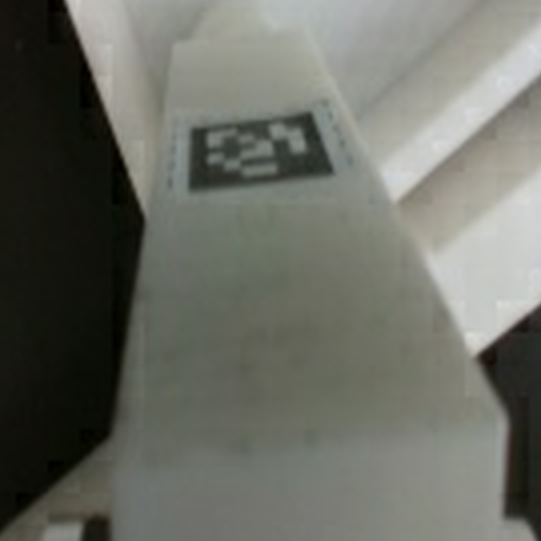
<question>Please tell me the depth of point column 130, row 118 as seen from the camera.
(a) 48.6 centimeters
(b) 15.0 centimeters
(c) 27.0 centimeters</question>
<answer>b</answer>
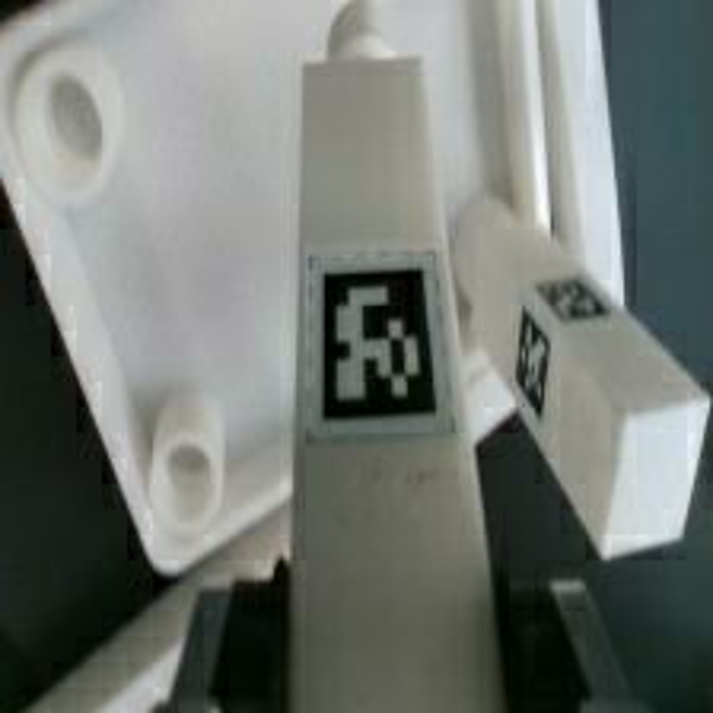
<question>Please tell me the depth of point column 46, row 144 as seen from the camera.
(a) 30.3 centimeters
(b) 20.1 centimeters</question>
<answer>b</answer>
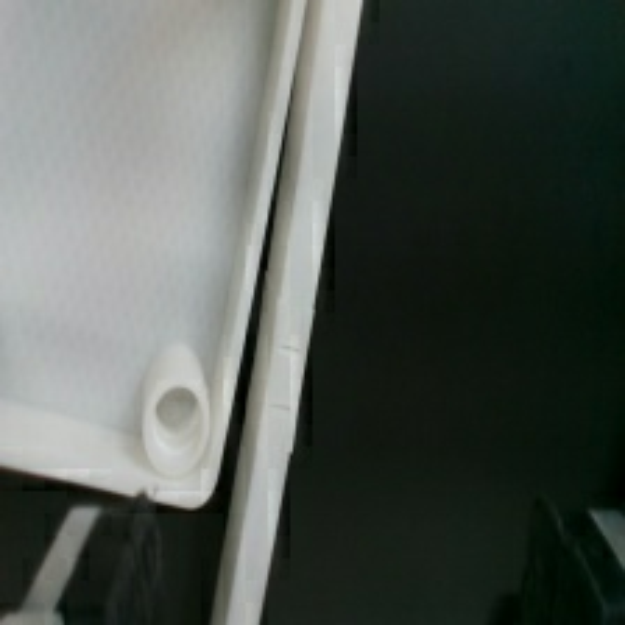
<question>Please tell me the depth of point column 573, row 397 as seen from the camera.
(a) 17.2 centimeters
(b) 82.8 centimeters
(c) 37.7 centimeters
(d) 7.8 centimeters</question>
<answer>c</answer>
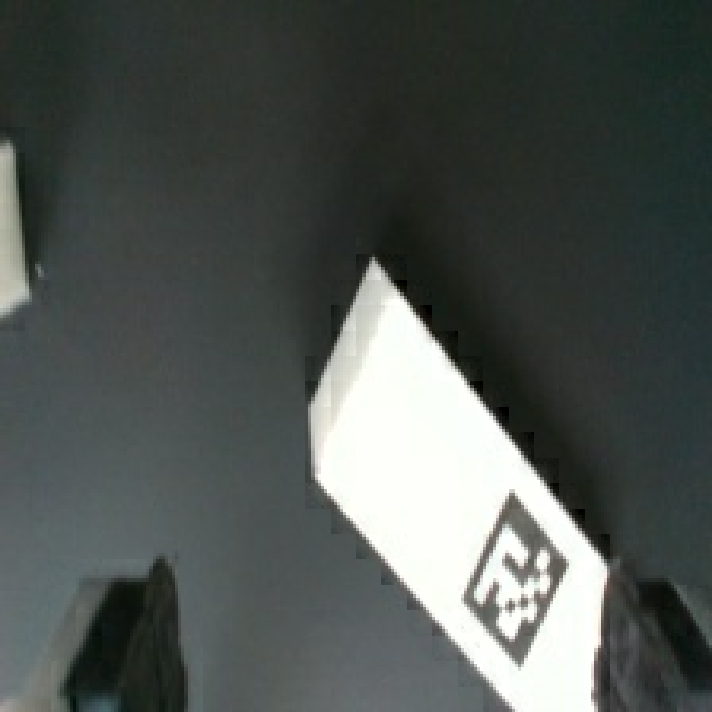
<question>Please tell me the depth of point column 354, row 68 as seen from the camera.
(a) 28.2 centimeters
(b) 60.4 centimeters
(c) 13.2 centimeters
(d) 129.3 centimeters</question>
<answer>c</answer>
